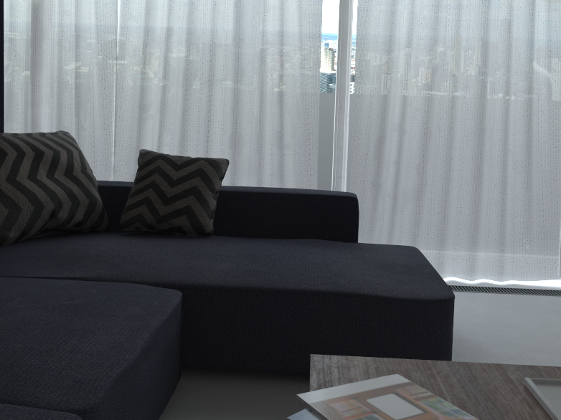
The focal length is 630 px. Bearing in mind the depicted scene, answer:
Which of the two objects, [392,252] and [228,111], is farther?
[228,111]

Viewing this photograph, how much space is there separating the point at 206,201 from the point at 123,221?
35 centimetres

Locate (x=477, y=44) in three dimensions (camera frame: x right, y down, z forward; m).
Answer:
(1.03, -0.86, 3.22)

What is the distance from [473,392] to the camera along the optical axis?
117 centimetres

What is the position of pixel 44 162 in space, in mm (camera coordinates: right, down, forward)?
(-947, -193, 2550)

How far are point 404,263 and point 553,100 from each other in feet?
4.96

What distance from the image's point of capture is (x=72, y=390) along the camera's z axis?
4.08 feet

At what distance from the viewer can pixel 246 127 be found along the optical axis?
135 inches

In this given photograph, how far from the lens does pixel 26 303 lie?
1669mm

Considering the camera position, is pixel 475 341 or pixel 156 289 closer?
pixel 156 289

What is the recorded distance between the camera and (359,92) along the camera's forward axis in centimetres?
329

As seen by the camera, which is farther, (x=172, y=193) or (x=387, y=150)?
(x=387, y=150)

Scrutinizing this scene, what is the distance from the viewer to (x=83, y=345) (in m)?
1.43

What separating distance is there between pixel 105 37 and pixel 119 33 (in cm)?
9

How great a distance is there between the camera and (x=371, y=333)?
1986mm

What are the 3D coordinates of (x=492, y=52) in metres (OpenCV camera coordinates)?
(1.12, -0.83, 3.26)

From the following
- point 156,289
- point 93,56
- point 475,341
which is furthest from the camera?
point 93,56

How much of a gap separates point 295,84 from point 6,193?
1611 mm

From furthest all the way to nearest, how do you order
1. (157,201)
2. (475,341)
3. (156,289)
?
(157,201) > (475,341) > (156,289)

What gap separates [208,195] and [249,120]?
0.88m

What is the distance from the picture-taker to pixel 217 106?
11.2 ft

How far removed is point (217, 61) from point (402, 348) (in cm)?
198

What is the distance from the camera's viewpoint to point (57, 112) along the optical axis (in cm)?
345
